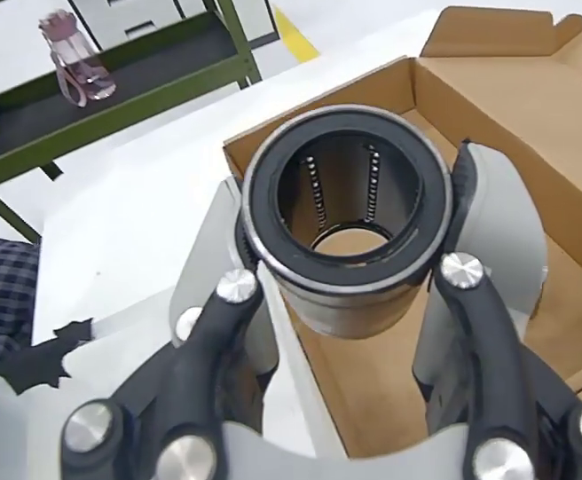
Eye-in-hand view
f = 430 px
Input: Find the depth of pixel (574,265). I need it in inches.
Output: 11.6 inches
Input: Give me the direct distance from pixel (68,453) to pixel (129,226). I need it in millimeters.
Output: 444 millimeters
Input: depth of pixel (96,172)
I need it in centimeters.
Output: 57.3 centimeters
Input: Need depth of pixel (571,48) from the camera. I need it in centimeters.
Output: 43.3 centimeters
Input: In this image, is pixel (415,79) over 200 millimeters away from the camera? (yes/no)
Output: yes
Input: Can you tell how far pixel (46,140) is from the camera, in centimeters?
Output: 95.3 centimeters
